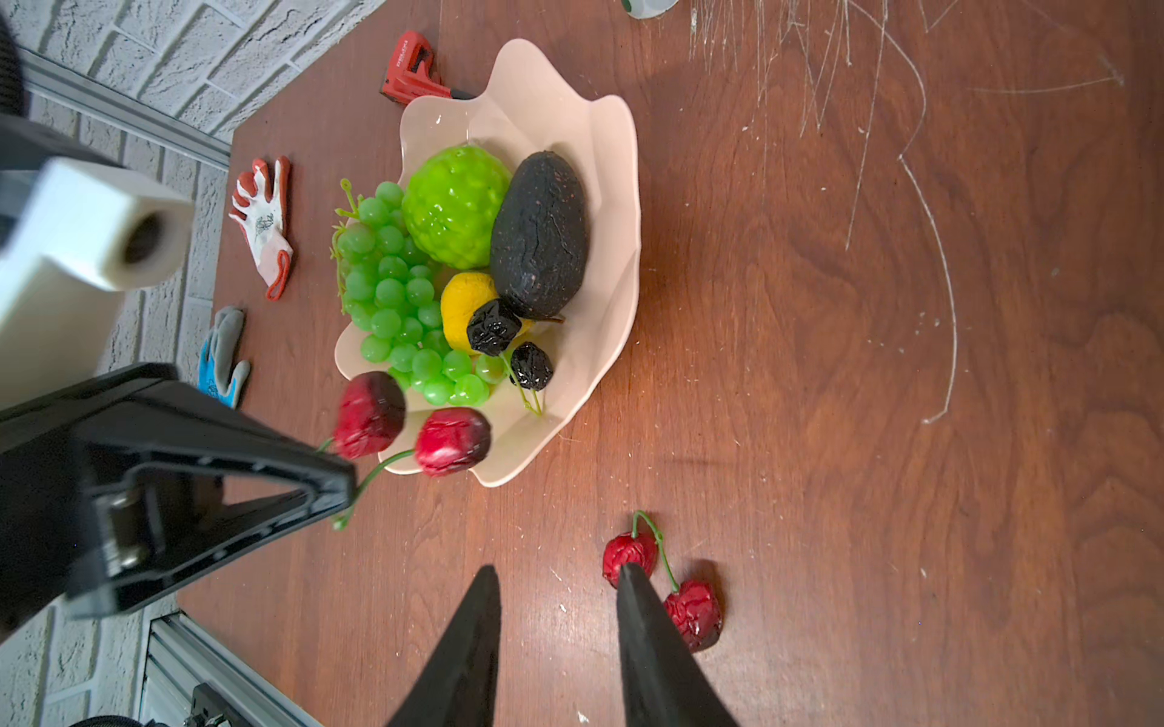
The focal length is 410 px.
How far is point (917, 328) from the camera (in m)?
0.18
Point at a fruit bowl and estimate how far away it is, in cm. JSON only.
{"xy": [527, 114], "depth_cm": 26.3}
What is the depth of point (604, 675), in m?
0.24
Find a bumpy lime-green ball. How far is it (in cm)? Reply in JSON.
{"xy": [458, 188], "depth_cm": 24.8}
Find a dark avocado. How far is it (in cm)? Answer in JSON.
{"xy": [539, 251], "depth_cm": 22.6}
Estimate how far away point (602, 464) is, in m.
0.26
